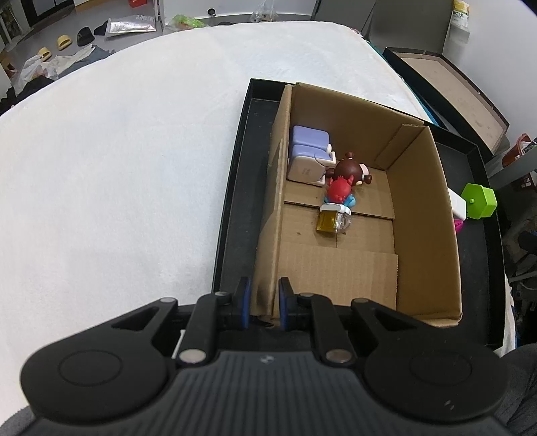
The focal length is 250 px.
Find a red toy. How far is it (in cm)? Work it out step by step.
Pixel: (338, 191)
Endpoints: (328, 187), (350, 190)
Apparent size = sqrt((350 - 328)^2 + (190 - 187)^2) = 22 px
True size ≈ 2.3 cm
Depth = focal length * true size / apparent size = 250 * 2.3 / 22 = 26.1 cm
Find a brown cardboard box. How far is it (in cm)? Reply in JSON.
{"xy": [396, 256], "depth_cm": 25.2}
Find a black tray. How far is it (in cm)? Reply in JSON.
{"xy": [457, 164], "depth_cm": 34.6}
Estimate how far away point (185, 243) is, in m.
0.25
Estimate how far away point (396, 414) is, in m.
0.04
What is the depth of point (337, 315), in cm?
8.2
